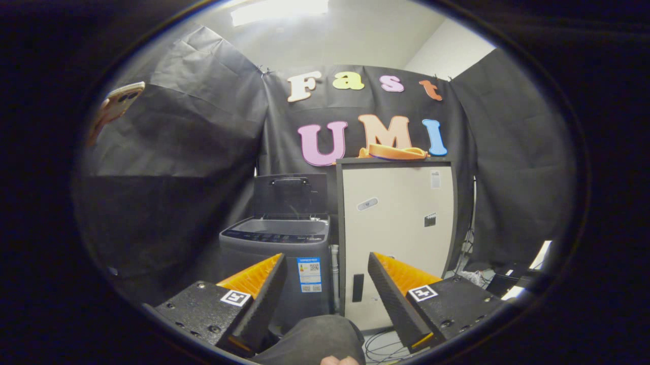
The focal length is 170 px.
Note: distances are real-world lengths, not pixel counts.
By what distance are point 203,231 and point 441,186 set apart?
89.0 centimetres

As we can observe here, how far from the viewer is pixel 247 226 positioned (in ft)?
2.067

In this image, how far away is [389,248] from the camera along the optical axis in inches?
16.17

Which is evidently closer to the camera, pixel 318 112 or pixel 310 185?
pixel 310 185

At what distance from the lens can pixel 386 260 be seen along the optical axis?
12.1cm

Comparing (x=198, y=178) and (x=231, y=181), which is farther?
(x=231, y=181)

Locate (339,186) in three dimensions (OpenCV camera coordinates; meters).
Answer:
(0.026, -0.008, 0.416)

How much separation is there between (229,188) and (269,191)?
20.2 centimetres

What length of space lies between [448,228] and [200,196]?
887 millimetres

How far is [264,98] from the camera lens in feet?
2.945

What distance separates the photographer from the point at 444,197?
404mm

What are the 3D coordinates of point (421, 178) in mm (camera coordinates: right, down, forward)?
(252, -33, 406)

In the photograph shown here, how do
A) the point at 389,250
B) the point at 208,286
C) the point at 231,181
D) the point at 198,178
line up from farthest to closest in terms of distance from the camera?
the point at 231,181 → the point at 198,178 → the point at 389,250 → the point at 208,286

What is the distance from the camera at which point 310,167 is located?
3.154 ft

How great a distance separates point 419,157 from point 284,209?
0.593 metres

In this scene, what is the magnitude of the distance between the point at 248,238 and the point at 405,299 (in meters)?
0.479

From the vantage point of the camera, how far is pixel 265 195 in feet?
2.374

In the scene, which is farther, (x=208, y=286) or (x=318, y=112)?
(x=318, y=112)

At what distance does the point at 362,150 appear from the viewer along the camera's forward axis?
46.0 cm

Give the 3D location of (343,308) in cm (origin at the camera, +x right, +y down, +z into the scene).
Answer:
(4.7, 44.9, 40.7)

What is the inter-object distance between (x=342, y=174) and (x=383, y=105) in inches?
31.94

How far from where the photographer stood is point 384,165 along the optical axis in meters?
0.410

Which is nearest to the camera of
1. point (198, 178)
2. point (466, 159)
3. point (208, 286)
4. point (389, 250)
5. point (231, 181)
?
point (208, 286)
